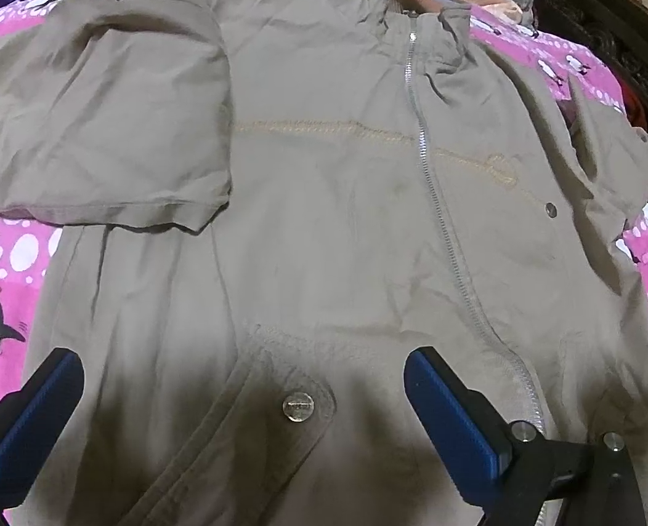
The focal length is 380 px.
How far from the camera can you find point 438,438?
9.1cm

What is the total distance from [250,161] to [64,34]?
0.149m

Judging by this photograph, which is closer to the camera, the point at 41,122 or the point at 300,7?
the point at 41,122

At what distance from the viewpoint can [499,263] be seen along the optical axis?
0.794ft

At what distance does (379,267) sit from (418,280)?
2.4 centimetres

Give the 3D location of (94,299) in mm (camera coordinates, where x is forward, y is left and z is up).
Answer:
(160, 110, -20)

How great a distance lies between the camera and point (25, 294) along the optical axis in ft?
0.514

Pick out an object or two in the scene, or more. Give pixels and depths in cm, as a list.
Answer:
- large beige jacket [324, 232]: 21.3 cm
- sleeve [78, 128]: 16.8 cm
- flap pocket [238, 460]: 14.3 cm

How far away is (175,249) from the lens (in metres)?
0.186

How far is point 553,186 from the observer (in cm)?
31.8

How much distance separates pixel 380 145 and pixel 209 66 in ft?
0.421

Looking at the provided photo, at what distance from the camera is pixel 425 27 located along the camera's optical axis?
29.9cm

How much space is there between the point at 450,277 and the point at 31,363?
228 millimetres

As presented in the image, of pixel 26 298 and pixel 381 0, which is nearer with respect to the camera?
pixel 26 298

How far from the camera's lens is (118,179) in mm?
171

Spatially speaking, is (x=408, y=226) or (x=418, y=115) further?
(x=418, y=115)

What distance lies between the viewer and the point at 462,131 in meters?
0.302

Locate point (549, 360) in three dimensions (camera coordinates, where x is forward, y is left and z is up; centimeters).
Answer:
(21.2, -15.1, -6.4)
